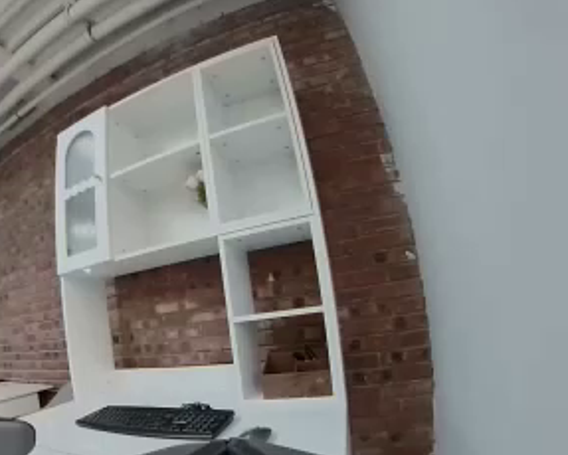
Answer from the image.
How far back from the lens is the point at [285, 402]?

It's 72.3 centimeters away.

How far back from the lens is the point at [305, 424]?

It's 57.1 centimeters away.

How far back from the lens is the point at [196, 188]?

It's 104.6 centimeters away.

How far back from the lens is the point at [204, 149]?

It's 95.5 centimeters away.

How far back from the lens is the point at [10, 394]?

It's 102.2 centimeters away.

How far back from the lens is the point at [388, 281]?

It's 105.5 centimeters away.

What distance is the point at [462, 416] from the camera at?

Looks like 68.3 centimeters.

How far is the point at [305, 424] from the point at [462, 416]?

Close to 47.3 centimeters.

